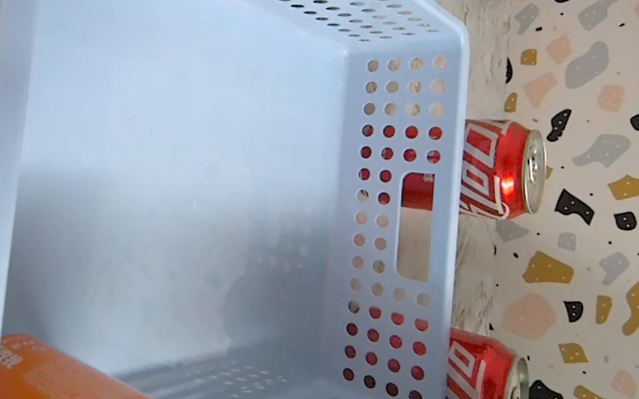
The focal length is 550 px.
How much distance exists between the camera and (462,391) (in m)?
0.417

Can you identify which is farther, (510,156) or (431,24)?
(510,156)

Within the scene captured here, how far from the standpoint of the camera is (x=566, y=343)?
86.0cm

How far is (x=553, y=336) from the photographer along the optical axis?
2.837ft

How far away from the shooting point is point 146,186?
10.53 inches

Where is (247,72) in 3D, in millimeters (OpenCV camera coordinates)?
(-44, -71, 328)

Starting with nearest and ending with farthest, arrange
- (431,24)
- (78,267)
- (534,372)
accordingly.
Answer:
(78,267), (431,24), (534,372)

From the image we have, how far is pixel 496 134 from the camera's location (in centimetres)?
42.0

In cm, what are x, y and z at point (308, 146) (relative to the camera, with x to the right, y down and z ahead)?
(-1.1, -3.4, 39.4)

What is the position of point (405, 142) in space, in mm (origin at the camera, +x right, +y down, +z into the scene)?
(52, -38, 408)

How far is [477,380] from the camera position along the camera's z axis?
41.7 centimetres

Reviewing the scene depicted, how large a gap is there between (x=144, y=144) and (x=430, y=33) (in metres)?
0.206

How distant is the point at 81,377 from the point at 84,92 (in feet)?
0.372

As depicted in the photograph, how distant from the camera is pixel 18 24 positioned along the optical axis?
12.0 centimetres

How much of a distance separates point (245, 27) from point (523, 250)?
0.646 m

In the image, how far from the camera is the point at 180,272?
295mm

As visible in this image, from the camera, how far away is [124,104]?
24.8 centimetres

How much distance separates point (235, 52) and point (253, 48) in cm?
1.8

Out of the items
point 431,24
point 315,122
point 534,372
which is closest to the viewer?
point 431,24

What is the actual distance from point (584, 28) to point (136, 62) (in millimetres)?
734

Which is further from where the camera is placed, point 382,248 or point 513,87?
point 513,87

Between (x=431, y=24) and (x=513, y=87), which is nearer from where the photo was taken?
(x=431, y=24)

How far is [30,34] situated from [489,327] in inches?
30.56
